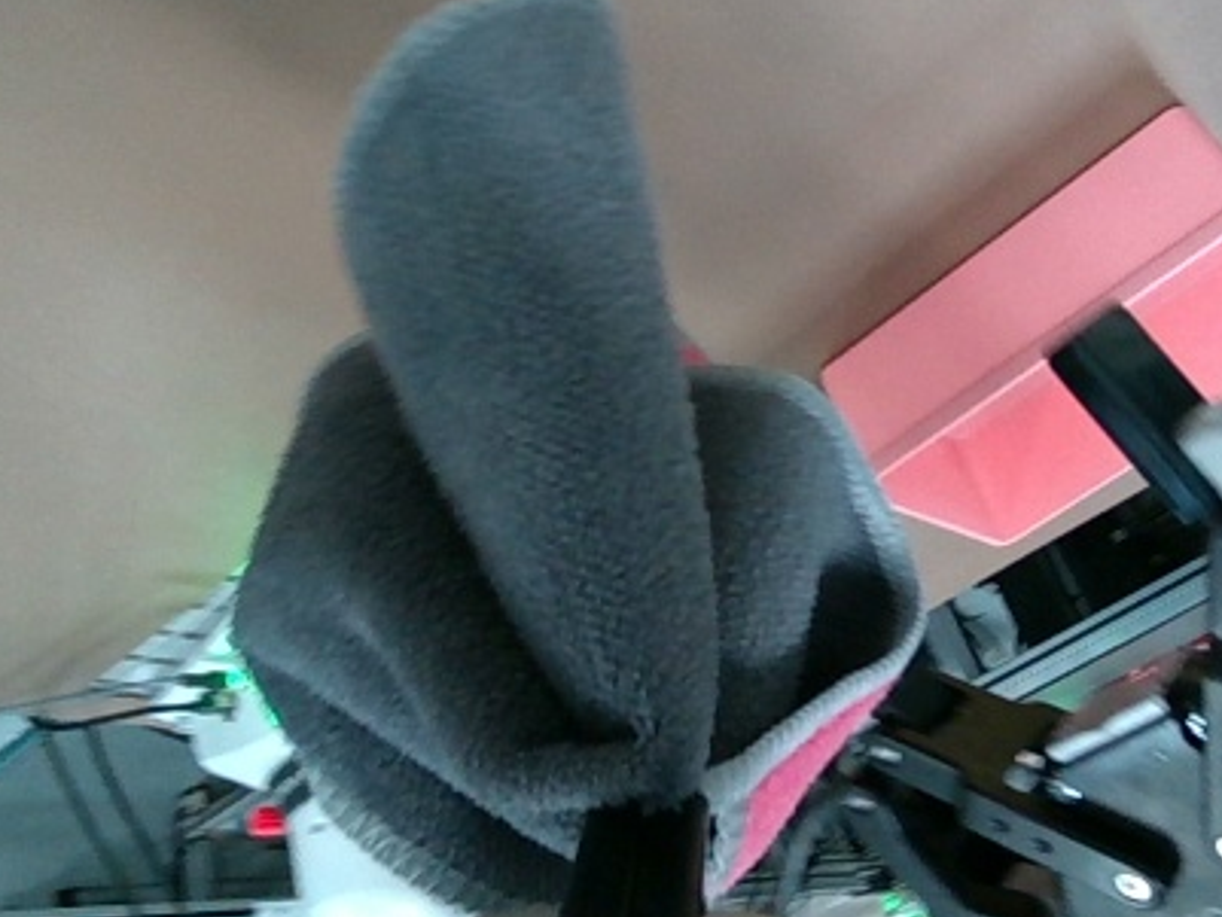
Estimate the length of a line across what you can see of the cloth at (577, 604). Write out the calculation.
Actual size ≈ 11.5 cm
Endpoints: (339, 182), (734, 880)
Size in the image = sqrt((734 - 339)^2 + (880 - 182)^2) = 802 px
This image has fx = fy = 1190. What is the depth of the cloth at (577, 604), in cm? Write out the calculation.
Depth = focal length * actual size / size in the image = 1190 * 11.5 / 802 = 17.1 cm
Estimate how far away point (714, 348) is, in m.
0.812
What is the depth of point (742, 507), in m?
0.186
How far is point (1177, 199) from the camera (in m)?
0.761
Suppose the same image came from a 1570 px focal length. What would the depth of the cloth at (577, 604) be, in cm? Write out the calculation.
Depth = focal length * actual size / size in the image = 1570 * 11.5 / 802 = 22.5 cm
